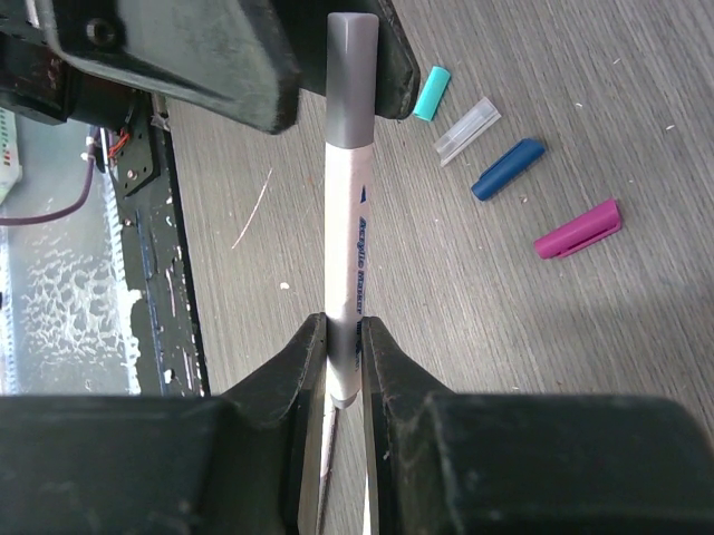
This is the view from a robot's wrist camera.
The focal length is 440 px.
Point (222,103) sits 9.8 cm from the camera.
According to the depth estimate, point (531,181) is 23.7 cm from the camera.
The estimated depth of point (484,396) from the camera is 3.5 cm.
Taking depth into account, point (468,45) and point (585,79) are 7.3 cm apart.
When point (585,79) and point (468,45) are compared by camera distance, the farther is point (468,45).
